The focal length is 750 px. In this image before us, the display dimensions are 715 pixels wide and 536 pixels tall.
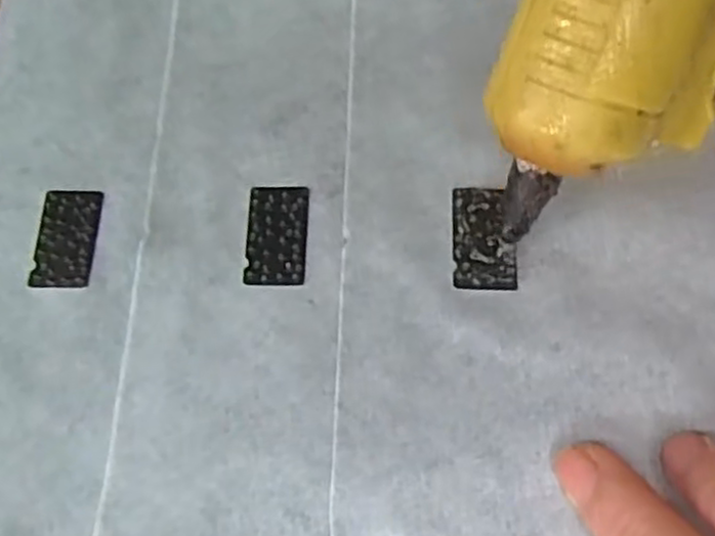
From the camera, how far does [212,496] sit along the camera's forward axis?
0.175 metres

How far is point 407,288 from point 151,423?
0.071m

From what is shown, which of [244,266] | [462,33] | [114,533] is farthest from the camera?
[462,33]

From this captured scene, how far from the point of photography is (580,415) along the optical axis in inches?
6.97

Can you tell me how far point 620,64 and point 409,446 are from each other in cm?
9.6

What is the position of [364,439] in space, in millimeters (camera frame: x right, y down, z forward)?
(2, 41, 178)

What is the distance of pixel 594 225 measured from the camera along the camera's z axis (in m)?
0.194

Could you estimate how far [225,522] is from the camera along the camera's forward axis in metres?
0.172

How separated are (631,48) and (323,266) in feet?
0.296

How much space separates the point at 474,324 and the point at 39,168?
5.13 inches

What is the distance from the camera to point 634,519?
0.150 meters

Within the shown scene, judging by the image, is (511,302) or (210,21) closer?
(511,302)

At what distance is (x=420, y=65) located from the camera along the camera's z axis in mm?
219

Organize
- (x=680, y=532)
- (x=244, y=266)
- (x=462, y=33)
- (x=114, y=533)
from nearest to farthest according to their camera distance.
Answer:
(x=680, y=532) → (x=114, y=533) → (x=244, y=266) → (x=462, y=33)

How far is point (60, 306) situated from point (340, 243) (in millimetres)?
75

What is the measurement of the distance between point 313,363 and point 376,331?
0.057 feet

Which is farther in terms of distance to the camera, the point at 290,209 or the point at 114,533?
the point at 290,209

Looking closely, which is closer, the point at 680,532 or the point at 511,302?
the point at 680,532

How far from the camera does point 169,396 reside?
0.185 m

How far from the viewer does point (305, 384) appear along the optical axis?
0.185m

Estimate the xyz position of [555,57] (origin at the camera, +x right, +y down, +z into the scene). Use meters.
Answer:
(0.042, -0.044, 0.158)

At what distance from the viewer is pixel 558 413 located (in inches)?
6.98

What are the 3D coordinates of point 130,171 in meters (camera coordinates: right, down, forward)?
(-0.064, -0.027, 0.213)
